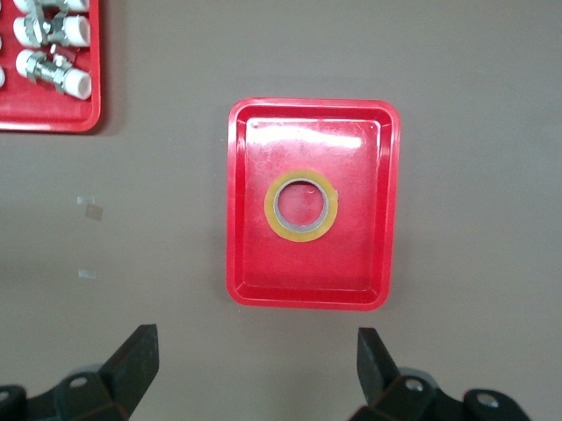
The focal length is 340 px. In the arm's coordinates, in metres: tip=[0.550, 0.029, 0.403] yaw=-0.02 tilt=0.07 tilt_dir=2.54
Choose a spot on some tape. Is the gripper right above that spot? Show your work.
Tape: pixel (290, 231)
Where the gripper would land: (288, 230)
Offset right in the image ≈ 0.003 m
Offset up in the image ≈ -0.003 m
Image right, in the arm's axes = (cos(yaw), sin(yaw)) = (cos(-0.02), sin(-0.02)) = (1.000, -0.020)
Image up, in the arm's axes = (-sin(yaw), cos(yaw)) = (0.020, 1.000)
Move = offset right × image right + offset up × image up = 0.003 × (1.000, -0.020) + (-0.003) × (0.020, 1.000) = (0.003, -0.003) m
Goal = tip + move = (0.550, 0.029) + (0.003, -0.003) = (0.553, 0.026) m
Distance to move = √(0.003² + (-0.003)²) = 0.004 m
Lined up (within 0.02 m)? 0.004 < 0.02, so yes
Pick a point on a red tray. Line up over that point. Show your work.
Red tray: pixel (344, 140)
Where the gripper would land: (288, 230)
Offset right in the image ≈ 0.093 m
Offset up in the image ≈ 0.142 m
Image right, in the arm's axes = (cos(yaw), sin(yaw)) = (cos(-0.02), sin(-0.02)) = (1.000, -0.020)
Image up, in the arm's axes = (-sin(yaw), cos(yaw)) = (0.020, 1.000)
Move = offset right × image right + offset up × image up = 0.093 × (1.000, -0.020) + 0.142 × (0.020, 1.000) = (0.096, 0.140) m
Goal = tip + move = (0.550, 0.029) + (0.096, 0.140) = (0.646, 0.169) m
Distance to move = √(0.096² + 0.140²) = 0.170 m
Lined up before moving (within 0.02 m)? 0.170 ≥ 0.02, so no
